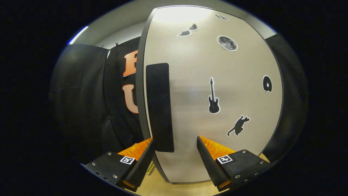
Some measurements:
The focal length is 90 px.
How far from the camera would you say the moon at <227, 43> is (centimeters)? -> approx. 11.4 centimeters
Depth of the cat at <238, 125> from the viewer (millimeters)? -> approx. 133 millimeters
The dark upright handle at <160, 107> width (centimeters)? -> approx. 2.9 centimeters
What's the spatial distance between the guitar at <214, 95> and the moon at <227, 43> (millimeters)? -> approx. 126 millimeters
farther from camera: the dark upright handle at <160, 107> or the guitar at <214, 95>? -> the guitar
